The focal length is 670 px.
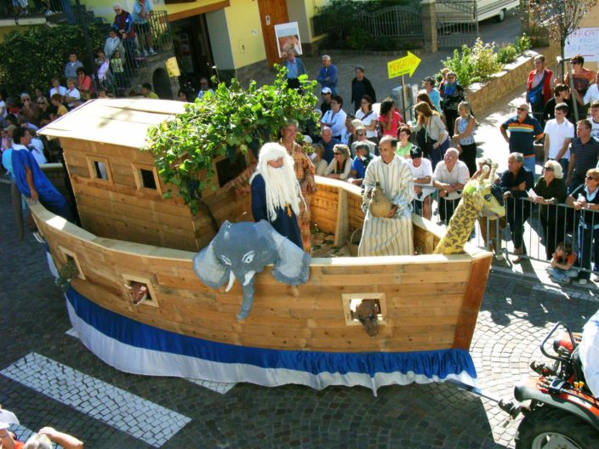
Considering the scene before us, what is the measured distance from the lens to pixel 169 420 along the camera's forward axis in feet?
21.6

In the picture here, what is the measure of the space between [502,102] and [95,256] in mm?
11934

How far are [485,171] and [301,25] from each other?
1848cm

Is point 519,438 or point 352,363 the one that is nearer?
point 519,438

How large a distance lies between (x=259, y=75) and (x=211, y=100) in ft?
50.9

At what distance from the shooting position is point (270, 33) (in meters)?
22.8

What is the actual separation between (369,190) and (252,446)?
2843 millimetres

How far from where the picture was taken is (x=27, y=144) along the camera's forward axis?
34.8ft

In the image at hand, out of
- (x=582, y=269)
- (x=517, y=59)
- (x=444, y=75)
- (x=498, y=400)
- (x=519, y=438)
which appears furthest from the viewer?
(x=517, y=59)

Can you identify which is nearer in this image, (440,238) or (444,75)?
(440,238)

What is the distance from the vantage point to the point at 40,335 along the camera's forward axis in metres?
8.54

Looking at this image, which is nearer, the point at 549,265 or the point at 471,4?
the point at 549,265

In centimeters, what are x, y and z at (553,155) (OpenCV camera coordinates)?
(385, -105, 1009)

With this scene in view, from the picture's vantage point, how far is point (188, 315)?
701 centimetres

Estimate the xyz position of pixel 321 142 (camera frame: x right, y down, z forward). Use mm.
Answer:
(345, -1307, 10594)

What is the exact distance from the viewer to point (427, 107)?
10.9 meters

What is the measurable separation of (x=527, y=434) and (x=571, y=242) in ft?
12.1

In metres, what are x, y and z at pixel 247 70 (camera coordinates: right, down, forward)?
(-1.72, -5.09, 21.92)

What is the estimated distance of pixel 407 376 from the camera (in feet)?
21.1

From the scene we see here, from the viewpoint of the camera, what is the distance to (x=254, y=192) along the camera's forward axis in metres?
6.64

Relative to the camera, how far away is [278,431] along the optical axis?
6230 millimetres

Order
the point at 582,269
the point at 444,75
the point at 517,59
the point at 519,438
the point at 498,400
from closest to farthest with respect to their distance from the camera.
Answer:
the point at 519,438 < the point at 498,400 < the point at 582,269 < the point at 444,75 < the point at 517,59

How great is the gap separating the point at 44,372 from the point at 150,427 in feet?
6.29
